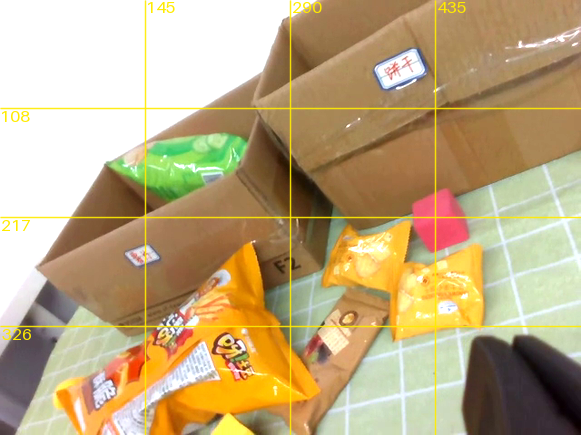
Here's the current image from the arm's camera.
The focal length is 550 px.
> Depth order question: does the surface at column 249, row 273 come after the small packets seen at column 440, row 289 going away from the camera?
yes
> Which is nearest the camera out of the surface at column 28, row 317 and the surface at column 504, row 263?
surface at column 504, row 263
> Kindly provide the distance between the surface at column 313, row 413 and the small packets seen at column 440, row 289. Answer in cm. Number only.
14.3
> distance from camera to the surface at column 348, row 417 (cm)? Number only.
44.0
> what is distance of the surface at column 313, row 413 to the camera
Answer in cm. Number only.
44.7
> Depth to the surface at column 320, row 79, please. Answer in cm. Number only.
46.5
